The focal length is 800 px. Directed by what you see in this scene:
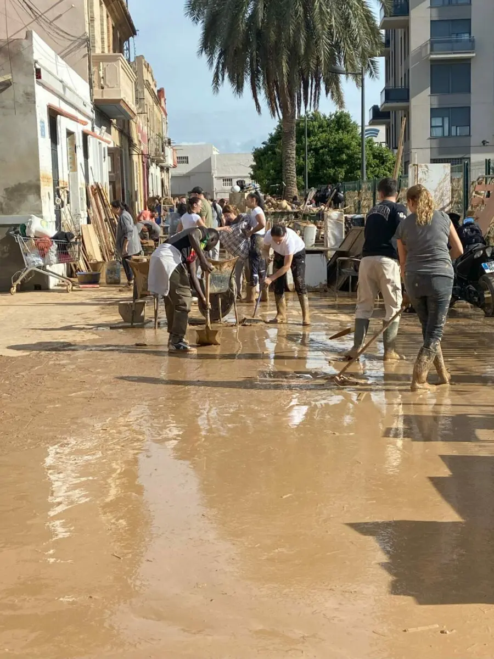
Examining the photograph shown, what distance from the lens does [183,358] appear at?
9.05m

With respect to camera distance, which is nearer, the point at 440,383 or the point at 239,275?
the point at 440,383

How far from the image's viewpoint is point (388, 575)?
3.61 m

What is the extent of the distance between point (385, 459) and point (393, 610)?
2056 mm

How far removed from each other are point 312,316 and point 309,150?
40980 millimetres

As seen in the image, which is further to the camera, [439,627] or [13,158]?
[13,158]

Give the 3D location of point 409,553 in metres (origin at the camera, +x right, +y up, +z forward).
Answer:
(0.78, -1.08, 3.85)

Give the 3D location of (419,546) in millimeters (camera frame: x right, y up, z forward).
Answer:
(845, -1063, 3930)

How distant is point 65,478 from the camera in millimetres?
5051

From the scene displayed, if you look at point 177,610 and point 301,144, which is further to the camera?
point 301,144

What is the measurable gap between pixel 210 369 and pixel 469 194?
8.37 metres

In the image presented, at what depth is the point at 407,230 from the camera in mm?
7105

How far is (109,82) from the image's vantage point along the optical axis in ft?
81.5

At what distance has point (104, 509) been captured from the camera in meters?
4.48

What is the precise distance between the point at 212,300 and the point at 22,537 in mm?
7342

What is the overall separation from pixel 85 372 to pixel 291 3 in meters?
17.6

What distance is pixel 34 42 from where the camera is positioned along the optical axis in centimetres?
1633

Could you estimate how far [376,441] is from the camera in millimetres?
5730

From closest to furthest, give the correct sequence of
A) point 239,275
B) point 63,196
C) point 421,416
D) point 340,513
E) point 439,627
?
point 439,627 → point 340,513 → point 421,416 → point 239,275 → point 63,196

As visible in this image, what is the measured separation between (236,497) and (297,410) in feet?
6.82

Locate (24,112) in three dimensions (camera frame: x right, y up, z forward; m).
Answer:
(-4.53, 4.43, 16.33)

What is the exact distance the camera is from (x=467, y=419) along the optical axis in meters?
6.23

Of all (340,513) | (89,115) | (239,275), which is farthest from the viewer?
(89,115)
